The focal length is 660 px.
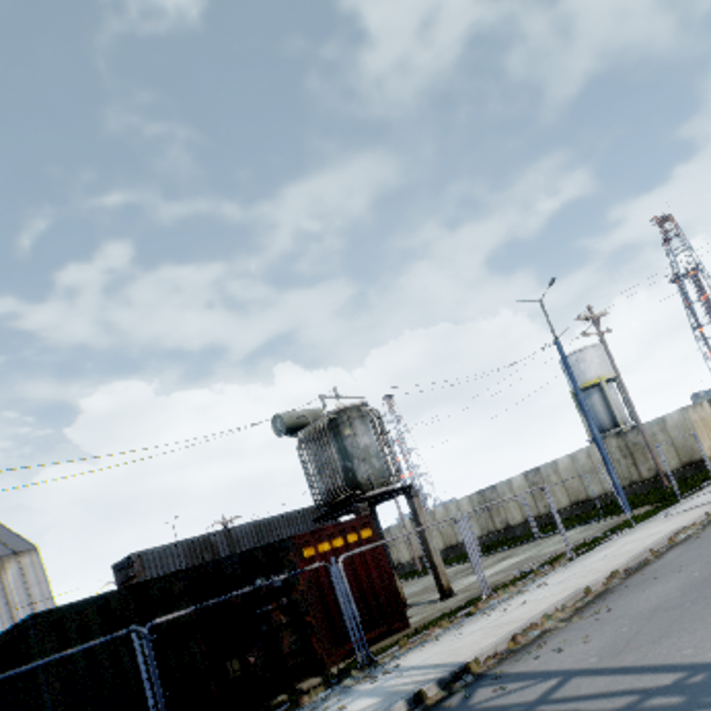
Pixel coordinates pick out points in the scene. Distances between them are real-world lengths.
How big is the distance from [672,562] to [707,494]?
415 inches

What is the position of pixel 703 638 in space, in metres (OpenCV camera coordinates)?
(3.99, 3.25, 6.85)

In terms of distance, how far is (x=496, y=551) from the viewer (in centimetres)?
3292

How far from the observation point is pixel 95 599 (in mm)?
12295

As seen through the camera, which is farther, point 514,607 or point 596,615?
point 514,607

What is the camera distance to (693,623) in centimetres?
755

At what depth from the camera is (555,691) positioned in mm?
7102

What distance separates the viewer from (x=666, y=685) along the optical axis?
19.4ft

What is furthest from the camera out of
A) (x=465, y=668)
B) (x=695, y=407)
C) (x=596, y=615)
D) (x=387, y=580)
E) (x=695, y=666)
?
(x=695, y=407)

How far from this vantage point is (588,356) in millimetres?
55249

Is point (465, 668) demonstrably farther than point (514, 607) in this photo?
No

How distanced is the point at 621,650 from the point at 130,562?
94.9ft

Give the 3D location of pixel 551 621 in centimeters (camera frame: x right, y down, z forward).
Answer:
(350, 473, 1094)

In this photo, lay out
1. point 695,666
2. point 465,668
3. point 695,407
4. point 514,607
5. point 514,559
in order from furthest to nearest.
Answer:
point 695,407 → point 514,559 → point 514,607 → point 465,668 → point 695,666

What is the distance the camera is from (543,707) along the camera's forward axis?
22.0 ft

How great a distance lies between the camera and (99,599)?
12.3 m

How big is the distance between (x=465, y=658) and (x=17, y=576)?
50855 millimetres

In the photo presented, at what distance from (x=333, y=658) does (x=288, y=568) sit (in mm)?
2225

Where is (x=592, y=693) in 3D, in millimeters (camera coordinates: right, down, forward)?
(2554, 3634, 6533)

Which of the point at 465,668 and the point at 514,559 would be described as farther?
the point at 514,559

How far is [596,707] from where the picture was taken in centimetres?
607

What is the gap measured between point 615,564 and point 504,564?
1109cm

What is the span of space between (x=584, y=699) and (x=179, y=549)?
98.0 feet
